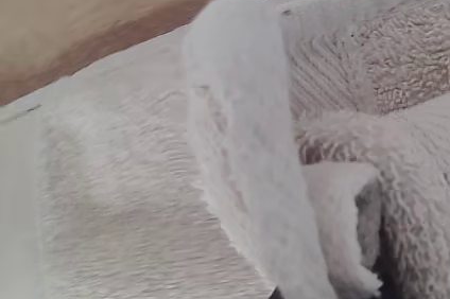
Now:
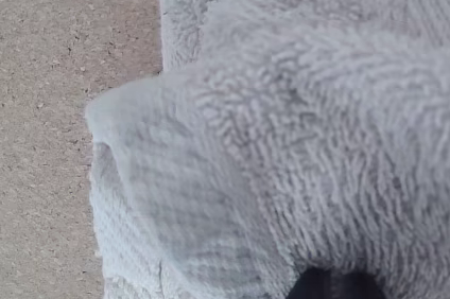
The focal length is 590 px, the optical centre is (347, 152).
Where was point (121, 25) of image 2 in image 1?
out of view
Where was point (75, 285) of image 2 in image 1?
out of view
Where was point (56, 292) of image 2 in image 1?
out of view
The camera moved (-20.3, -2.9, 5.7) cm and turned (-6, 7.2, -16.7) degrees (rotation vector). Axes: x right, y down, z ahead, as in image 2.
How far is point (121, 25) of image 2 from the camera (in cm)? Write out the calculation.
In image 1: out of view, so can't triangulate
Depth: about 12.3 cm
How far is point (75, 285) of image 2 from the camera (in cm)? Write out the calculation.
In image 1: out of view, so can't triangulate
Depth: about 14.6 cm
